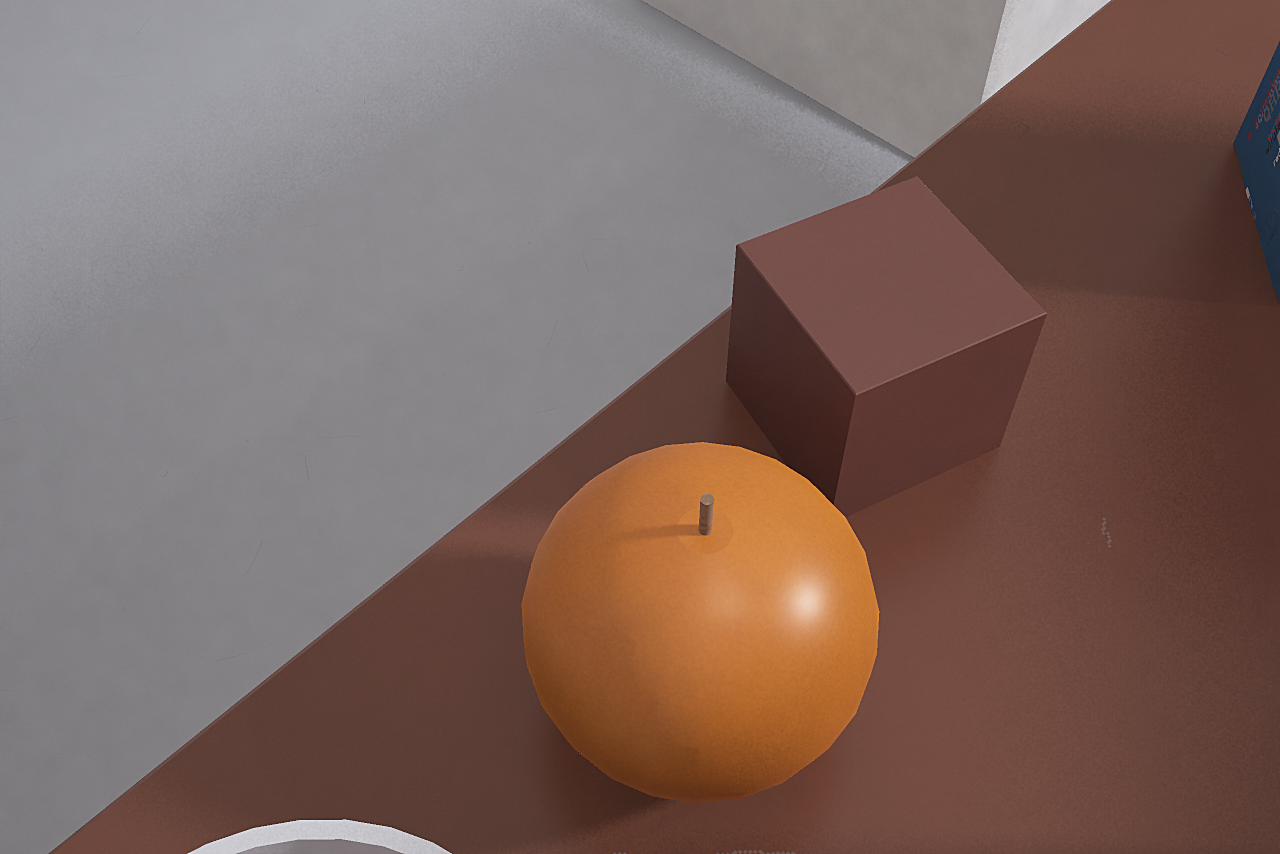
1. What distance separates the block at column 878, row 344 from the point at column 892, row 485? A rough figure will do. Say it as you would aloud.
Forty-seven millimetres
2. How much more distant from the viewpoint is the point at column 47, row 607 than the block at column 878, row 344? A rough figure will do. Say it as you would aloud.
Eight hundred forty-one millimetres
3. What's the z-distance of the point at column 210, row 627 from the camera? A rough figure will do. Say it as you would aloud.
One thousand one hundred twenty-seven millimetres
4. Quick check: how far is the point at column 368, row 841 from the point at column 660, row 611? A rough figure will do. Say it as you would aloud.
Sixty-eight millimetres
